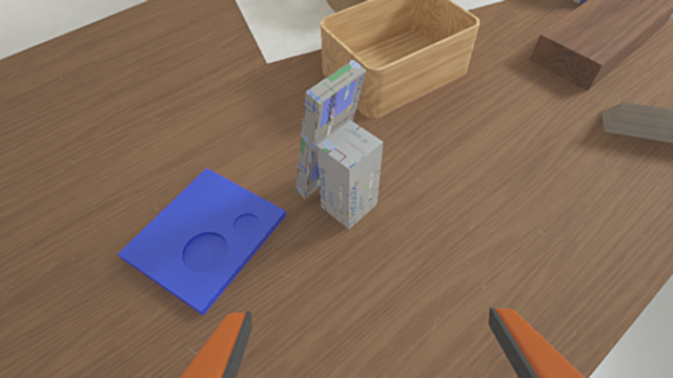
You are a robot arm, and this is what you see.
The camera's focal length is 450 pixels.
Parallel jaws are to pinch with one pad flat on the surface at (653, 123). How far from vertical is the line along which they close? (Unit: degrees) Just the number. 90
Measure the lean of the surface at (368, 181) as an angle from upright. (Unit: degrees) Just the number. 0
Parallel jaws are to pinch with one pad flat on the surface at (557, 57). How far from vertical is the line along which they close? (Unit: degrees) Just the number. 90
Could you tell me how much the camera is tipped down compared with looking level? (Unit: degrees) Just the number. 54
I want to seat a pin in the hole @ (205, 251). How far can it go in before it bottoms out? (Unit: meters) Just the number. 0.006
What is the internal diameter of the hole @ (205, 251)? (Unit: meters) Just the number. 0.047
